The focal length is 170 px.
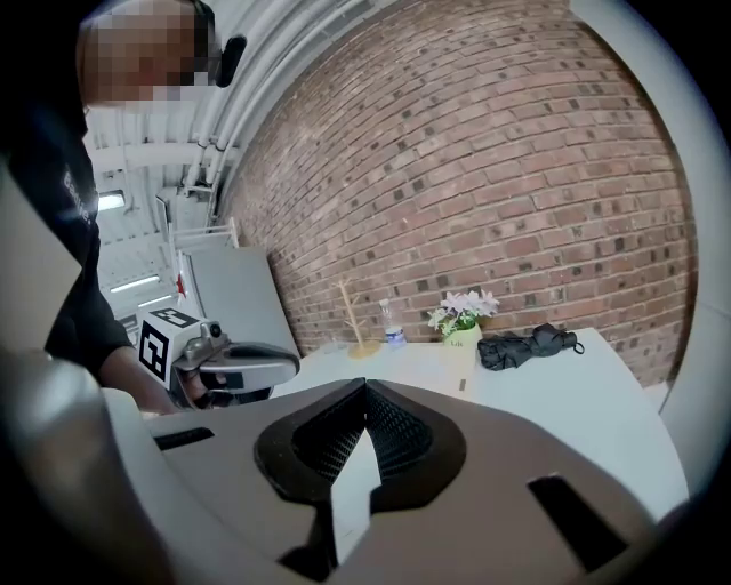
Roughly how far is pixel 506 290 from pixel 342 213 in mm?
728

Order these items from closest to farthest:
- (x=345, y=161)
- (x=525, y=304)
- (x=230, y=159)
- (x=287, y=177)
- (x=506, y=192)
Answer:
(x=506, y=192) < (x=525, y=304) < (x=345, y=161) < (x=287, y=177) < (x=230, y=159)

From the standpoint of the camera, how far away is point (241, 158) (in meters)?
1.20

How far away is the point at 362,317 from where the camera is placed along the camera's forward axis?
843mm

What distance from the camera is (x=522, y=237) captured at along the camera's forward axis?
0.40m

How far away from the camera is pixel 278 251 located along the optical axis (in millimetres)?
1133

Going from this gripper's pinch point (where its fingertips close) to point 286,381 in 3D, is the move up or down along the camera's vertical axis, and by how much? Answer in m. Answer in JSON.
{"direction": "down", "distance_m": 0.041}

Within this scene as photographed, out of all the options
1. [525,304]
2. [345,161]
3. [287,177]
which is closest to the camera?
[525,304]

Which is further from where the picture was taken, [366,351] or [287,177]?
[287,177]

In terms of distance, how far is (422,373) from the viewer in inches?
17.05

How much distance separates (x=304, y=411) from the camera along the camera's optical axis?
6.3 cm

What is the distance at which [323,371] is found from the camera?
68.3 cm

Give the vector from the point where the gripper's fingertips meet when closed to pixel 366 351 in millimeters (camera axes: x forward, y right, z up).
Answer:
(632, 11, -199)

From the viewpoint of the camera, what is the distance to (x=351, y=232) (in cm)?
74.8

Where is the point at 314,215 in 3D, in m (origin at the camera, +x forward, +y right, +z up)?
(0.847, -0.268, 0.419)

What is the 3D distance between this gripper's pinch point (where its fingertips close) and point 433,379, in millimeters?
361

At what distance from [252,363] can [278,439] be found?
14.2 cm

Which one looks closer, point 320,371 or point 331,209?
point 320,371

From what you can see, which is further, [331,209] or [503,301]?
[331,209]

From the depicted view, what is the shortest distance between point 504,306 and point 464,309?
0.600ft

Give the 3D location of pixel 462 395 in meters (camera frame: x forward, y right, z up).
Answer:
(0.276, 0.185, -0.194)

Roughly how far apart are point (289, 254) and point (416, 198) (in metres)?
0.84

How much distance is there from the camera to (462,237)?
0.51 meters

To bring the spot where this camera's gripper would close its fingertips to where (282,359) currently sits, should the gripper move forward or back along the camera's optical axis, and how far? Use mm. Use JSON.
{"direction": "forward", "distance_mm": 64}

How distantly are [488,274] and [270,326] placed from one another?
1.21 metres

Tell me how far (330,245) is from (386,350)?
0.57 meters

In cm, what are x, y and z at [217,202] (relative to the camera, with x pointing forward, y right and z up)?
(173.9, -199.3, 123.9)
